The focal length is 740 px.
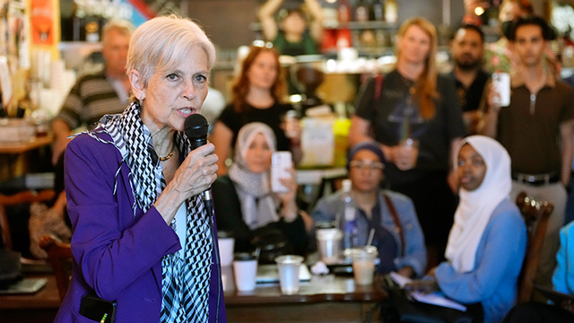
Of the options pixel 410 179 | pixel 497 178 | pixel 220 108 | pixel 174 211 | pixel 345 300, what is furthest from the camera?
pixel 220 108

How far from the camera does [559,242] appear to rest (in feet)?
13.0

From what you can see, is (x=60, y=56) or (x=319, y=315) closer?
(x=319, y=315)

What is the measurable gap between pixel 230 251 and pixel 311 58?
3885mm

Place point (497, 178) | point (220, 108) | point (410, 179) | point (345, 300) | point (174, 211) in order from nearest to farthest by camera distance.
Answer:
point (174, 211)
point (345, 300)
point (497, 178)
point (410, 179)
point (220, 108)

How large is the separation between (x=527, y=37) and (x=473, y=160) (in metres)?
1.18

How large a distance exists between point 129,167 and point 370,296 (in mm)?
1329

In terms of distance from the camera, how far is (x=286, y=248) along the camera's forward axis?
330cm

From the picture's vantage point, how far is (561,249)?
9.45 feet

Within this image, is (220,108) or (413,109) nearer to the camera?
(413,109)

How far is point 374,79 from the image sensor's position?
4211 millimetres

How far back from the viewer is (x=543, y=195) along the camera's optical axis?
4090 millimetres

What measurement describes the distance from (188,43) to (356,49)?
7220 mm

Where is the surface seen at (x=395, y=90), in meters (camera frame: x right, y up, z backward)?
(0.61, 0.40, -4.16)

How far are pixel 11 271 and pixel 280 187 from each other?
1.40 metres

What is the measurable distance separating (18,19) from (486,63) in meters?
3.47

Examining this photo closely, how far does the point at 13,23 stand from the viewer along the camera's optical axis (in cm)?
506

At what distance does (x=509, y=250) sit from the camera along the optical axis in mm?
2980

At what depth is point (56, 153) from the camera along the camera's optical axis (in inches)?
179

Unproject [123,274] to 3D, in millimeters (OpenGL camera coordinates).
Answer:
(-340, -234, -1543)

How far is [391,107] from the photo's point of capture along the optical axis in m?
4.13

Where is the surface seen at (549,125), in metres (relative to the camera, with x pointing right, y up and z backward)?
(1.46, 0.20, -4.14)

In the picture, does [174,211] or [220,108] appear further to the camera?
[220,108]
